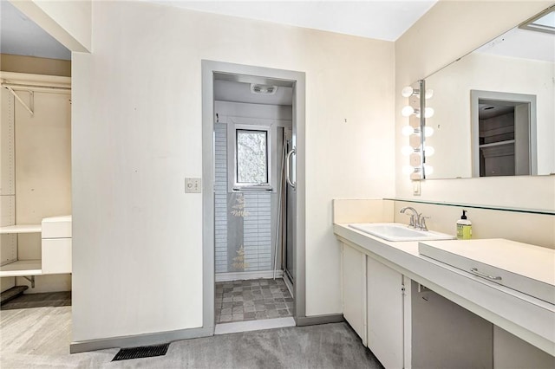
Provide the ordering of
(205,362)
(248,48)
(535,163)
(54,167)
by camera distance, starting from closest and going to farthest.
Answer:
(535,163) < (205,362) < (248,48) < (54,167)

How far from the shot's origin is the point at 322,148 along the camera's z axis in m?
2.10

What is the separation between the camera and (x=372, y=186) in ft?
7.18

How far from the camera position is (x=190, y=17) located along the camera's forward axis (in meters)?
1.86

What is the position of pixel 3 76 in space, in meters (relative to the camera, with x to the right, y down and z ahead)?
(-2.45, -0.96, 2.21)

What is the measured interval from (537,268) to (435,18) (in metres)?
1.82

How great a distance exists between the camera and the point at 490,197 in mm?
1425

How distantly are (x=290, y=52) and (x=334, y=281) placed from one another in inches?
77.2

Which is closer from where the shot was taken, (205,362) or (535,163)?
(535,163)

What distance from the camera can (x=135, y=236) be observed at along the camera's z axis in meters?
1.79

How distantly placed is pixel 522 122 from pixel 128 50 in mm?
2474

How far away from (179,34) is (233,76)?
477 mm

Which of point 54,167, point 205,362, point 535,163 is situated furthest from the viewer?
point 54,167

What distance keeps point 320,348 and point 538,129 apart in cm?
181

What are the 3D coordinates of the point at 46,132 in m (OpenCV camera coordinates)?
(-2.33, -0.53, 2.49)

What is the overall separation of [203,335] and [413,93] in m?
2.49

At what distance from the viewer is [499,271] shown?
2.67 ft

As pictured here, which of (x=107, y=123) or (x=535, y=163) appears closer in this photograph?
(x=535, y=163)

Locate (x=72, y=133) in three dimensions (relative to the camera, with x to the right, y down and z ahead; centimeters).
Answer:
(-142, -35, 171)

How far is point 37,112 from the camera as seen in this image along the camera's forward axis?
2473mm

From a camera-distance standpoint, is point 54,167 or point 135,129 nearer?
point 135,129

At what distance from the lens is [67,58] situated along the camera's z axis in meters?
2.49

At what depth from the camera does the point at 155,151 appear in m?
1.81
